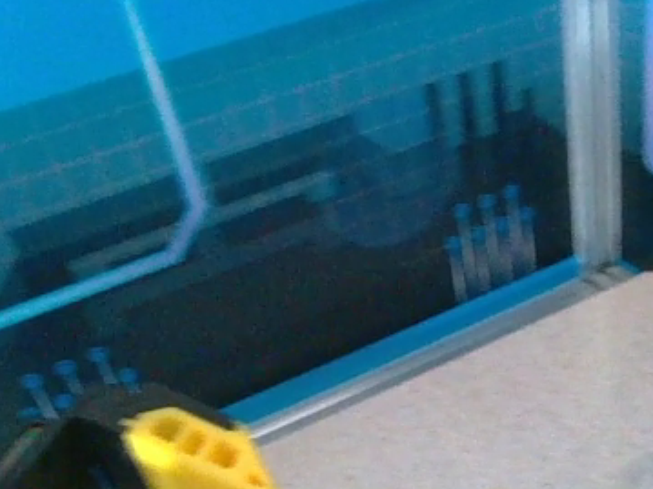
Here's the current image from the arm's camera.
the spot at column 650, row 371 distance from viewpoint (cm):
75.2
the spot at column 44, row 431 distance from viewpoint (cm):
25.2
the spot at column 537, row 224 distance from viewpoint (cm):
94.8
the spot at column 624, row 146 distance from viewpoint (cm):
88.4
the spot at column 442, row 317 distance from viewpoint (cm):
94.2
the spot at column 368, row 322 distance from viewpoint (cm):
90.6
